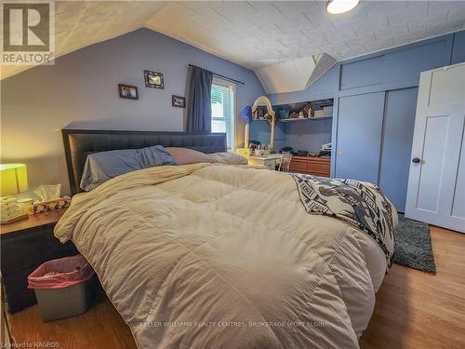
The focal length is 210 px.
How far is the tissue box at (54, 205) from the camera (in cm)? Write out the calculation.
Endpoints: (32, 209), (70, 201)
Real size ~ 32.6 cm
Size in the image = sqrt((70 - 32)**2 + (209 - 201)**2) = 39 px
Distance from the camera = focal length * real size / size in the image = 210 * 32.6 / 39 = 175.5 cm
